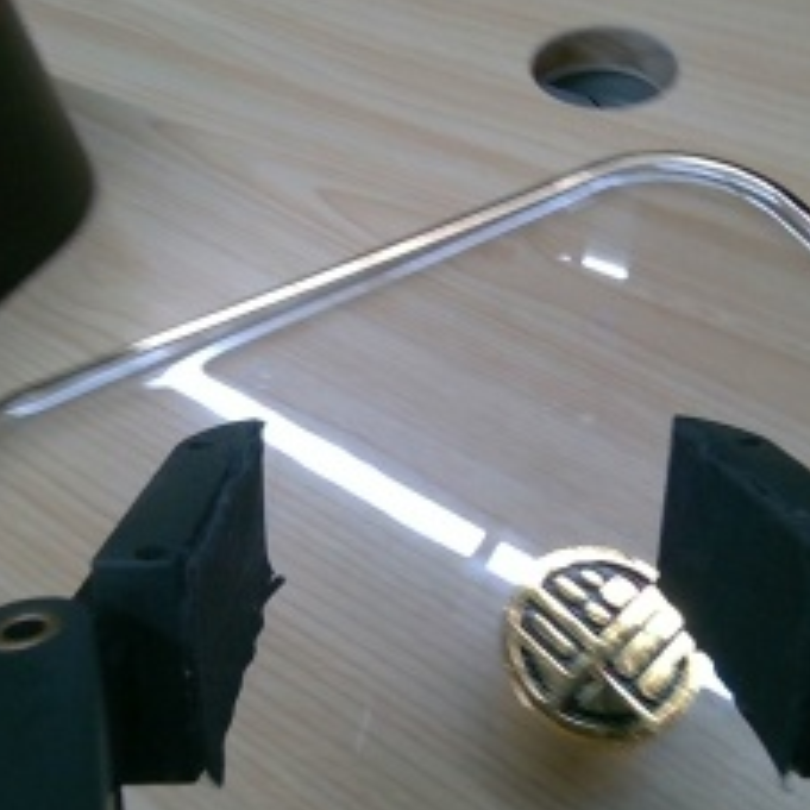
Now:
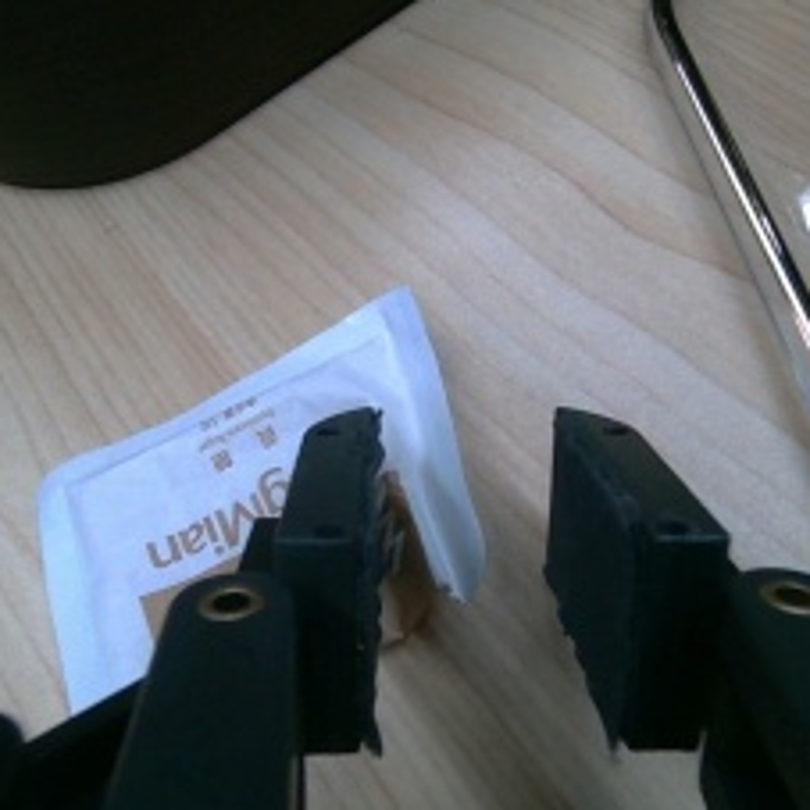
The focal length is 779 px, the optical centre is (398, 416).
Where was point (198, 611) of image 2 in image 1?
on the gripper
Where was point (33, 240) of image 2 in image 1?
out of view
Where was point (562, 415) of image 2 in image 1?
on the gripper
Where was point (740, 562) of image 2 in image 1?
on the gripper
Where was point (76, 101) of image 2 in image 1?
out of view
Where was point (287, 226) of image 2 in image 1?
out of view
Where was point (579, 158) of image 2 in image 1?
out of view
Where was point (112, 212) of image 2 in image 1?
out of view
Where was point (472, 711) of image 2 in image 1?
out of view
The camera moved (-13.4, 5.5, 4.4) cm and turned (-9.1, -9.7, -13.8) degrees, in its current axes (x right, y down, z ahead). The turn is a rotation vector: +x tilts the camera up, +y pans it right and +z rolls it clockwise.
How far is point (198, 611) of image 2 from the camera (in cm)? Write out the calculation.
In image 1: it moves with the camera, so can't triangulate
Estimated depth ~ 6.5 cm
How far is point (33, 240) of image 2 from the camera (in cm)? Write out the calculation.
In image 1: out of view, so can't triangulate
Estimated depth ~ 15.0 cm
